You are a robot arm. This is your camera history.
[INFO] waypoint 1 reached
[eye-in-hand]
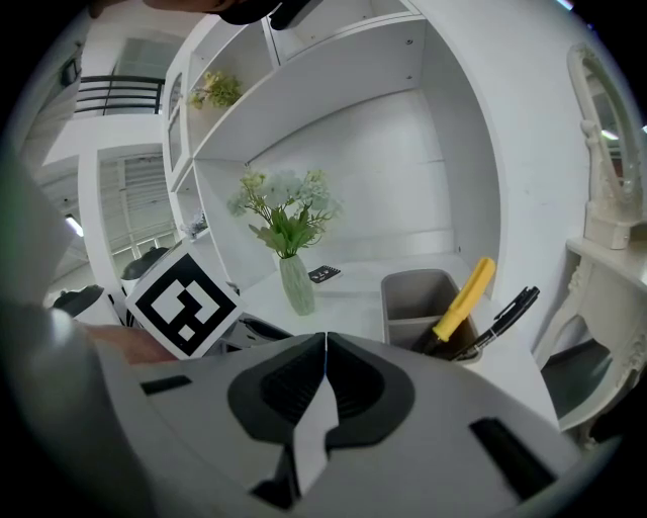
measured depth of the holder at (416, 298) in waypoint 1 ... 0.194m.
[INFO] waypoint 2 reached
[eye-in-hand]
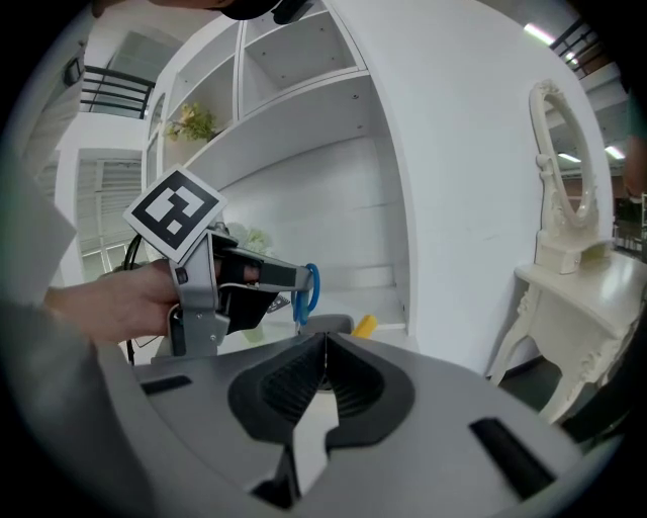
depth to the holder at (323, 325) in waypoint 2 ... 0.256m.
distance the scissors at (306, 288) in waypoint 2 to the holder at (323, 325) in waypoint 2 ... 0.118m.
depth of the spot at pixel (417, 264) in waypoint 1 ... 0.364m.
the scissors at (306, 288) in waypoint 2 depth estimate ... 0.174m.
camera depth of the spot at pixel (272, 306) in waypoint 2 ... 0.461m.
